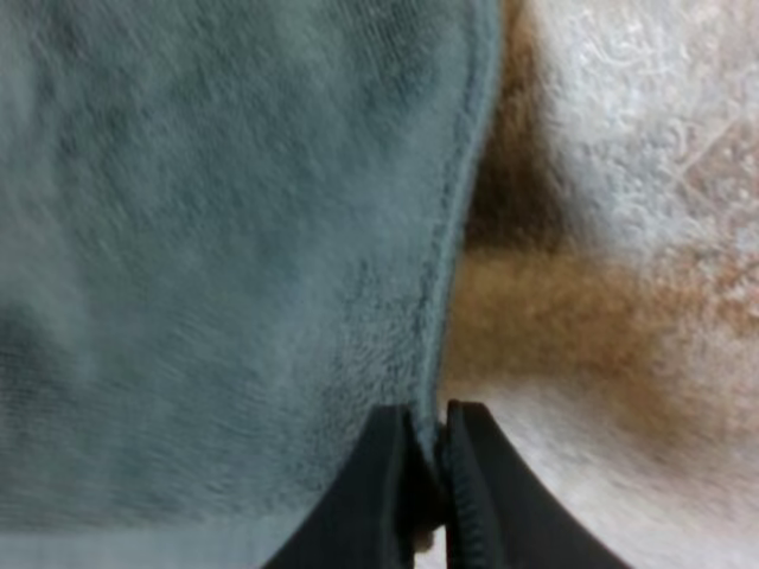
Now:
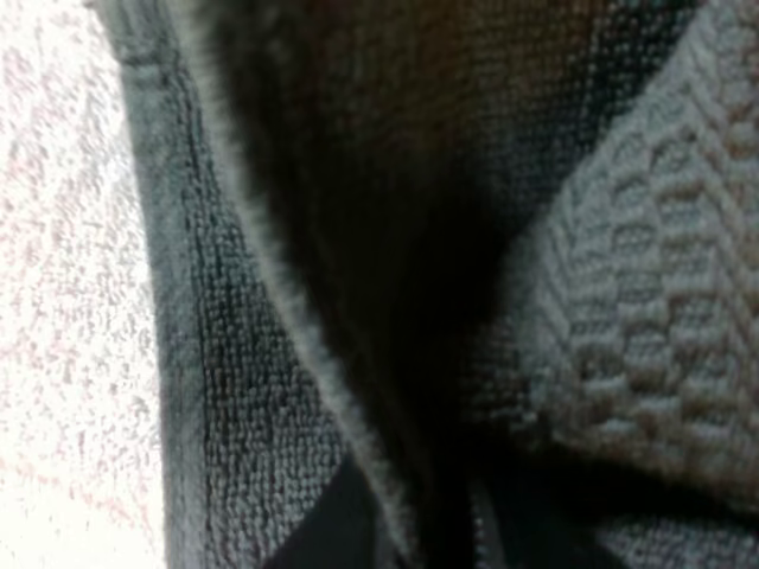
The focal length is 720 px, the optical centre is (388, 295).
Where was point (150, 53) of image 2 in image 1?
out of view
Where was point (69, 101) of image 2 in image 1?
out of view
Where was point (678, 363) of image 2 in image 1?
out of view
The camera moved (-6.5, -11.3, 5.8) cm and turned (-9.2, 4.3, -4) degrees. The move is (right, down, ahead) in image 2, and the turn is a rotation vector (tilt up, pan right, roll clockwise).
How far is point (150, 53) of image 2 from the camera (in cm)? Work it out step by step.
Match in image 1: out of view, so can't triangulate
Estimated depth ≈ 13.0 cm
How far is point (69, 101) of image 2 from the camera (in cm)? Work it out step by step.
Match in image 1: out of view, so can't triangulate
Estimated depth ≈ 13.8 cm
